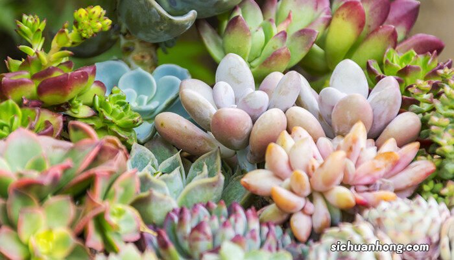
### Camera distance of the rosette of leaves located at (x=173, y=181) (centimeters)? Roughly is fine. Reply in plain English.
Looking through the camera, the rosette of leaves located at (x=173, y=181) is about 38 centimeters away.

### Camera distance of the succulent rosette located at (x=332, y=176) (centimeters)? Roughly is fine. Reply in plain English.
Looking through the camera, the succulent rosette located at (x=332, y=176) is about 35 centimeters away.

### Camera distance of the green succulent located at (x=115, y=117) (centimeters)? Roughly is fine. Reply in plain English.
Looking through the camera, the green succulent located at (x=115, y=117) is about 41 centimeters away.

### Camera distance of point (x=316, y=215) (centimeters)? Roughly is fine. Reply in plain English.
Looking through the camera, point (x=316, y=215) is about 36 centimeters away.

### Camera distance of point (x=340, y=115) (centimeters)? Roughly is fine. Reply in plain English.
Looking through the camera, point (x=340, y=115) is about 39 centimeters away.

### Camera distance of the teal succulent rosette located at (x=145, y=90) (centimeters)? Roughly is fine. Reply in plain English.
Looking through the camera, the teal succulent rosette located at (x=145, y=90) is about 45 centimeters away.

